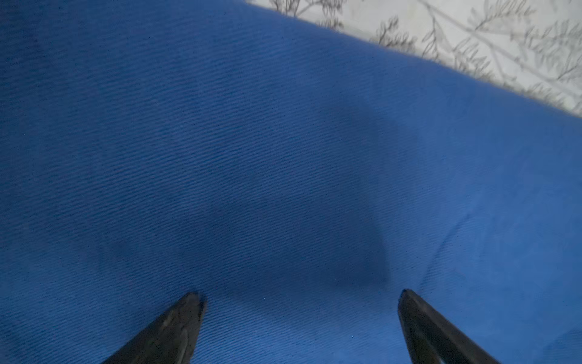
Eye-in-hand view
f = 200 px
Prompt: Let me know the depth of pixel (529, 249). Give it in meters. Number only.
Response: 0.113

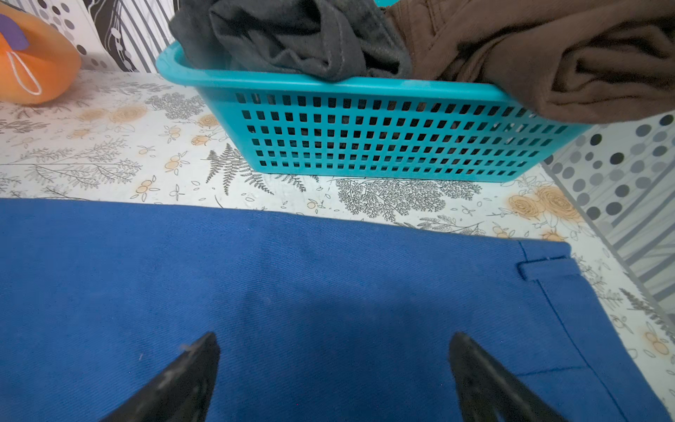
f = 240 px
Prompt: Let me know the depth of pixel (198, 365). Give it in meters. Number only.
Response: 0.081

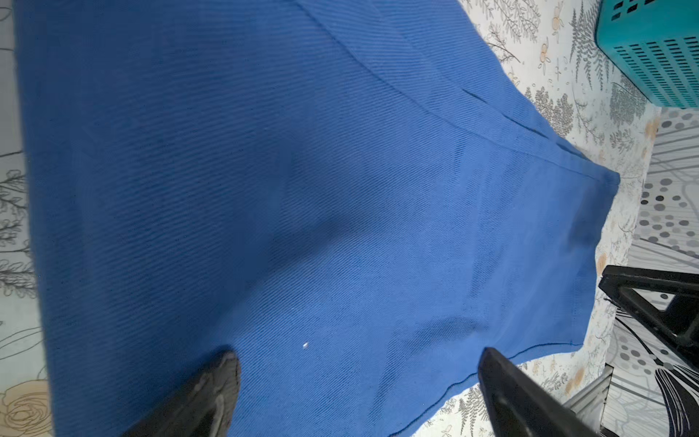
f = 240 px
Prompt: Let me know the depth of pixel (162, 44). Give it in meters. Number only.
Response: 0.077

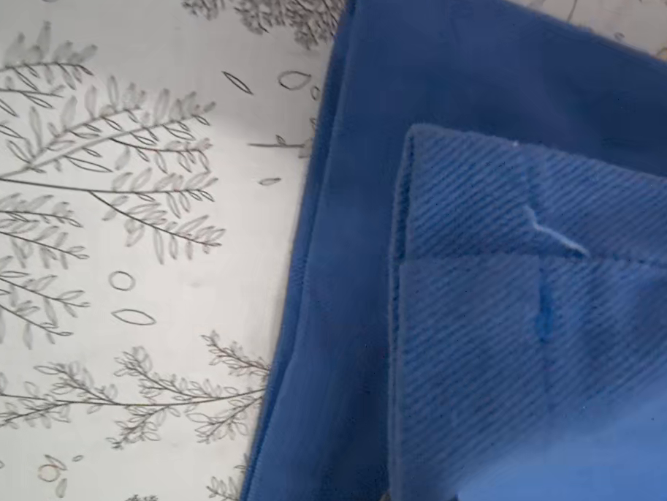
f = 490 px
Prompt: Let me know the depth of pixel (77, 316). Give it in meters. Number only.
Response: 0.160

